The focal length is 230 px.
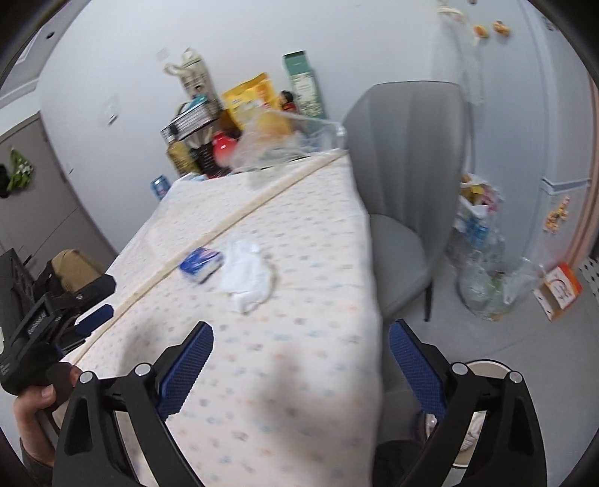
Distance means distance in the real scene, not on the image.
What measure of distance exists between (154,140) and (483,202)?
167.0 cm

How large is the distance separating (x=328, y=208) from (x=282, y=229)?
0.077m

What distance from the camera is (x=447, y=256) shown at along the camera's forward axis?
104.0cm

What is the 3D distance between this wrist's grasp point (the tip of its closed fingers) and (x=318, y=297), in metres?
0.098

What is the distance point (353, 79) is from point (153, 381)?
1.055 meters

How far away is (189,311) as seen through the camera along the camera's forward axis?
27.1cm

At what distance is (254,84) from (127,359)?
80.7 centimetres

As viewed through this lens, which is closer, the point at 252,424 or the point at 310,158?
the point at 252,424

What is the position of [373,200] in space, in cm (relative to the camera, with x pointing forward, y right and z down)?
(76.6, 26.0, -20.0)

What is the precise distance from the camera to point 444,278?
963mm

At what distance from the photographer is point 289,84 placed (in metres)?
0.757

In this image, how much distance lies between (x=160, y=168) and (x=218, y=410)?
1.284m

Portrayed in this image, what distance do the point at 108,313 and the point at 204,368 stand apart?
142 millimetres

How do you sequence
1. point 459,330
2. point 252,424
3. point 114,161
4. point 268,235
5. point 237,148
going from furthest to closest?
point 114,161
point 459,330
point 237,148
point 268,235
point 252,424

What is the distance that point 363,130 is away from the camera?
0.654m

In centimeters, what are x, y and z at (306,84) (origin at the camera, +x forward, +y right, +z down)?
(70.6, 2.5, -66.6)

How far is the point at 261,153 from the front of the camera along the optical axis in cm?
42.8

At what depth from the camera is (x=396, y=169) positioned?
25.06 inches

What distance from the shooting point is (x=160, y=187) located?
2.222 ft

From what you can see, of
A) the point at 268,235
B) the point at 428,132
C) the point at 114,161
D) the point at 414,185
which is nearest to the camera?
the point at 268,235

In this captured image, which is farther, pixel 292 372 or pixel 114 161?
pixel 114 161

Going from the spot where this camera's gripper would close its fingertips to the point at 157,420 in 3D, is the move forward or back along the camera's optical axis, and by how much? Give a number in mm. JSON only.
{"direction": "back", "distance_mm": 86}

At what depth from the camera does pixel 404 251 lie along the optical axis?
24.41 inches

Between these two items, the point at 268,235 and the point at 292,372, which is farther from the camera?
the point at 268,235

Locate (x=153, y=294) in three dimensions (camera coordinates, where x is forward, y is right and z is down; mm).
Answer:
(329, -247, 63)

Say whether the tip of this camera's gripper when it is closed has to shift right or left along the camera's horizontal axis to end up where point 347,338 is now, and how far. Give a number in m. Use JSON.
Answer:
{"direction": "right", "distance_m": 0.040}

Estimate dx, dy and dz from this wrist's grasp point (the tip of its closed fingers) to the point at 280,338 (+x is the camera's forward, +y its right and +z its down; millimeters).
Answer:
(75, -19, 39)
